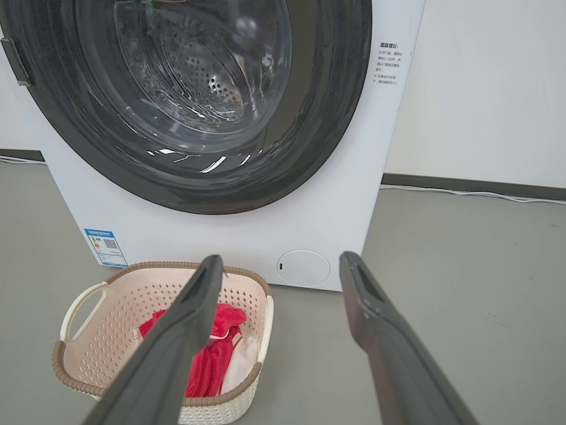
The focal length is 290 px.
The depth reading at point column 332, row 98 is 384 mm.
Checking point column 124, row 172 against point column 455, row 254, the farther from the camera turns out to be point column 455, row 254.
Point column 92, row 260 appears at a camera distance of 741 mm.
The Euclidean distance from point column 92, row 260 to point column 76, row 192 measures 261 mm.
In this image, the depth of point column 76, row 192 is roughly 560 mm.
